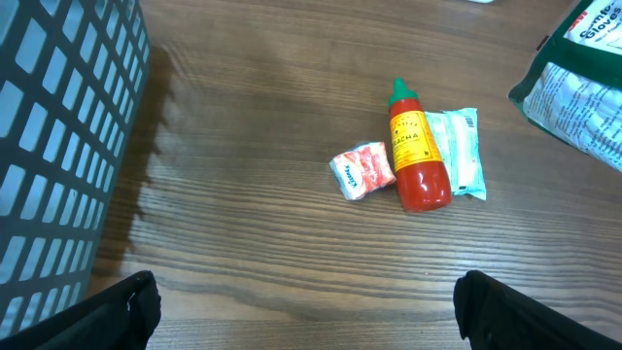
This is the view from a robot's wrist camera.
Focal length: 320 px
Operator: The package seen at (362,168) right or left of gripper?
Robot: right
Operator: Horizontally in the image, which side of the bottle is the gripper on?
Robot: left
